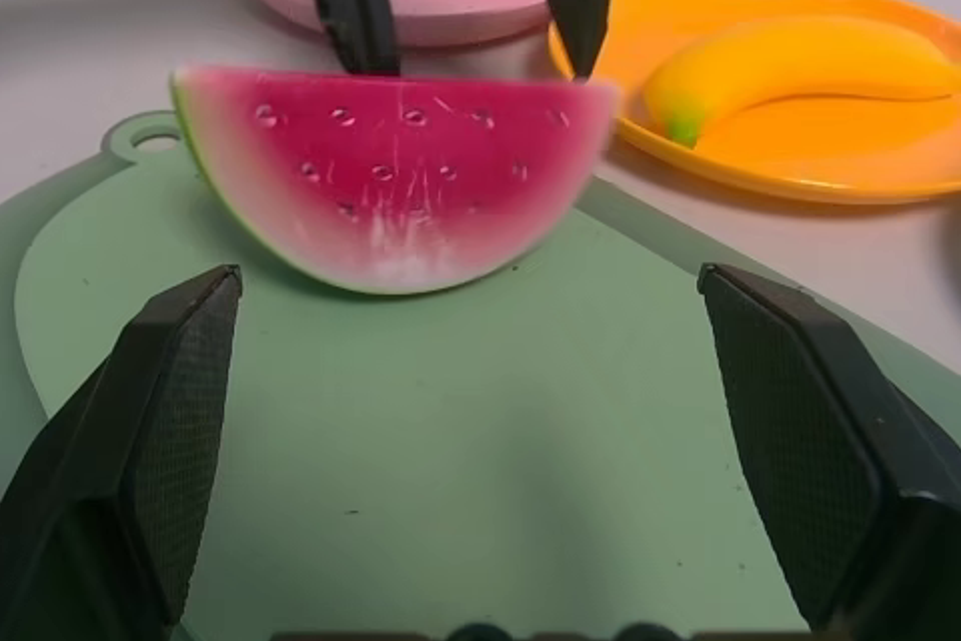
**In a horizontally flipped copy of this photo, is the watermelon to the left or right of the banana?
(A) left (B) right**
(B)

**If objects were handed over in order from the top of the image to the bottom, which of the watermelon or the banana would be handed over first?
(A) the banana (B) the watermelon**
(A)

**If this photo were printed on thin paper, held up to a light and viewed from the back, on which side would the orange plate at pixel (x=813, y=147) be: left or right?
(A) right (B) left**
(B)

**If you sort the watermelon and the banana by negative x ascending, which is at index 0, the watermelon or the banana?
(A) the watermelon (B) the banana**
(B)

